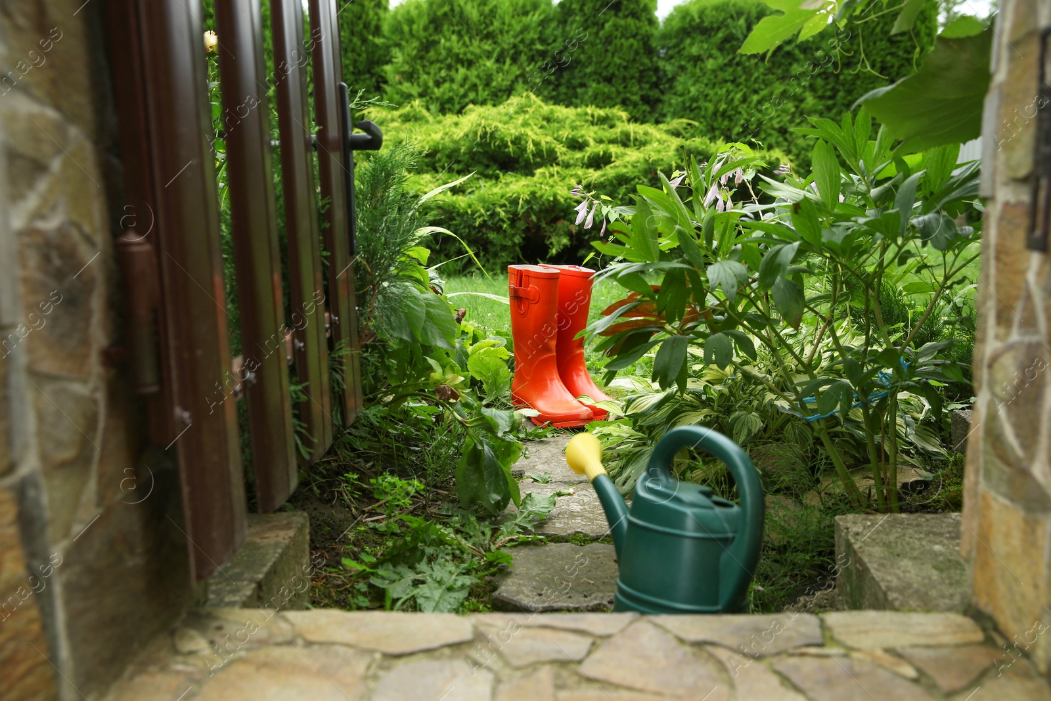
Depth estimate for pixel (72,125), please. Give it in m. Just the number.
1.58

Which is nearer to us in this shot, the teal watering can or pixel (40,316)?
pixel (40,316)

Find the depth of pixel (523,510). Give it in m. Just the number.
2.77

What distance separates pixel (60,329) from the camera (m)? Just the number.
1.55

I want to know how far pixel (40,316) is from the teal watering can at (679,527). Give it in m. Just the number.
1.16

